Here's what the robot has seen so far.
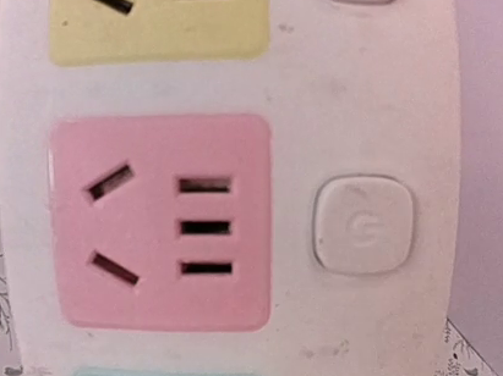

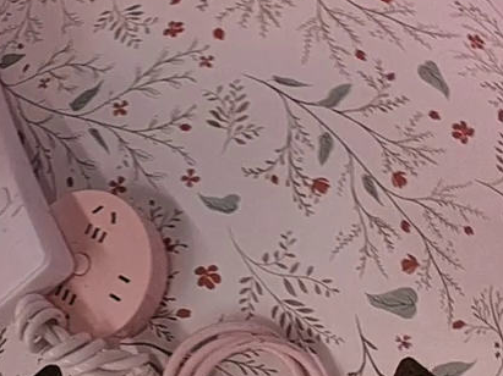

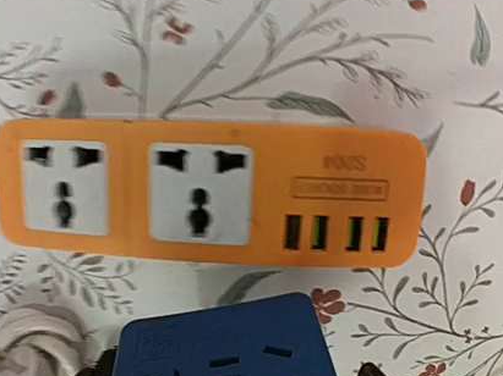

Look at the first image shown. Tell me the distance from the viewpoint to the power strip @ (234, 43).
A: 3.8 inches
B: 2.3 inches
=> B
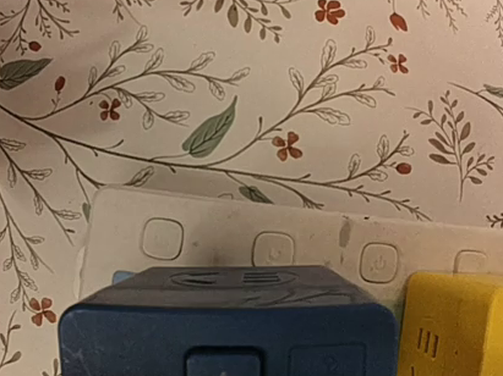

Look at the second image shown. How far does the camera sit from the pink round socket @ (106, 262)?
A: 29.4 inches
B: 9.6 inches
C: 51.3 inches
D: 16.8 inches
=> B
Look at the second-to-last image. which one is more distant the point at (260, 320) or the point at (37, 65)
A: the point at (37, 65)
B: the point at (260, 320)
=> A
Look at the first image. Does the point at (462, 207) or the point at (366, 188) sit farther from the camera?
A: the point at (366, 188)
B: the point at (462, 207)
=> B
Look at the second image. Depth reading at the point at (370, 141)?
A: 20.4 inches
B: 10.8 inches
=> B
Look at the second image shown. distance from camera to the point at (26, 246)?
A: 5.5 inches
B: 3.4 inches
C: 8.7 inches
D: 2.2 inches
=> C
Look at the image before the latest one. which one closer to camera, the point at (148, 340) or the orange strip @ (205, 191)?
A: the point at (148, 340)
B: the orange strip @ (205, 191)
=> A
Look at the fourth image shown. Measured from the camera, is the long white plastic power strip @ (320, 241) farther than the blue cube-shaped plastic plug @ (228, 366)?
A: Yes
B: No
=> A
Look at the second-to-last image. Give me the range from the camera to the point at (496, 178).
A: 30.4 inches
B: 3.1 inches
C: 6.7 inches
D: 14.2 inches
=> C
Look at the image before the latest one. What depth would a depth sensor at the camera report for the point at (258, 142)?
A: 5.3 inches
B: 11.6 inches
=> A
